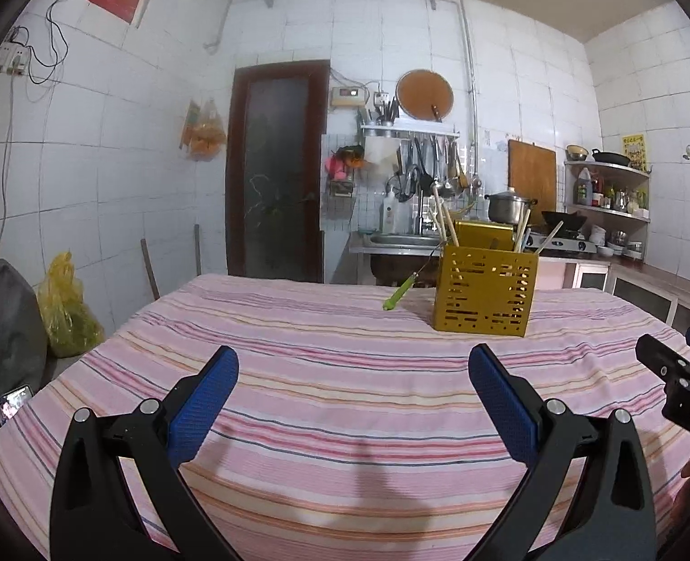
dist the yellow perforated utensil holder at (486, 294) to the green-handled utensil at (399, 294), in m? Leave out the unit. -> 0.165
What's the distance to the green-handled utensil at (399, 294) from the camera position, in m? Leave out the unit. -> 0.498
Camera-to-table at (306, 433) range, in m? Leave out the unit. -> 0.207
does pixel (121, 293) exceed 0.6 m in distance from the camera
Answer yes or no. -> yes
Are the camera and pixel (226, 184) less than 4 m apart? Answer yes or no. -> yes
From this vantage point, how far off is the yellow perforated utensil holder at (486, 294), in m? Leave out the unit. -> 0.375
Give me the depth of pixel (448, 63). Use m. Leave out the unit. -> 1.347
